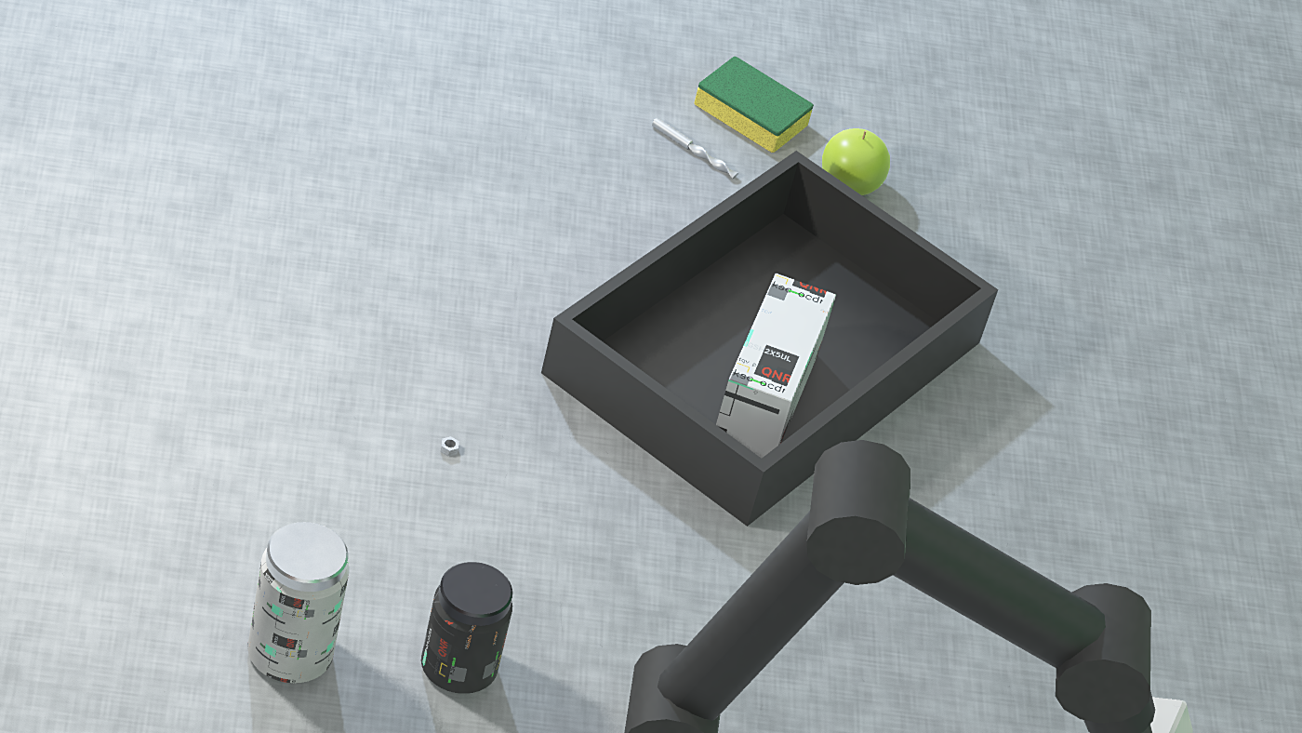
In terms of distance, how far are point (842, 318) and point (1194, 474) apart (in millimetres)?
381

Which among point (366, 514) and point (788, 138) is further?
point (788, 138)

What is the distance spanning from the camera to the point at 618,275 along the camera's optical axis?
3.396 meters

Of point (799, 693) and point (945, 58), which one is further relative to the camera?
point (945, 58)

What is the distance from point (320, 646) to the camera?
9.952ft

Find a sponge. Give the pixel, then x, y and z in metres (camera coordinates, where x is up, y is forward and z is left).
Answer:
[753, 104], at (0.274, 3.685, -0.108)

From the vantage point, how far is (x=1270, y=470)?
348.3 cm

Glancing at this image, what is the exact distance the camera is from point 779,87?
3.713 metres

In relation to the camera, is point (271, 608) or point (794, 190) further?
point (794, 190)

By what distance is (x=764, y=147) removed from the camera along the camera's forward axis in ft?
12.080

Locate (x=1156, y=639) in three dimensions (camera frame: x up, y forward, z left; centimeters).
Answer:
(-25.5, 329.1, -47.2)

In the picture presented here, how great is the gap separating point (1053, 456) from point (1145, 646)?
64.4 cm

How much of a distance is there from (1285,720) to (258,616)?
95.7cm

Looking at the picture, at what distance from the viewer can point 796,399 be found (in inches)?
132.88

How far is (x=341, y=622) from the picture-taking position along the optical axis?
3.122m

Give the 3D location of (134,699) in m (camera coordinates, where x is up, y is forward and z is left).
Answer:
(-0.285, 3.019, 0.443)

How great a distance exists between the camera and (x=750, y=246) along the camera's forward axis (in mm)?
3569

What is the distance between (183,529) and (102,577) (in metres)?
0.094
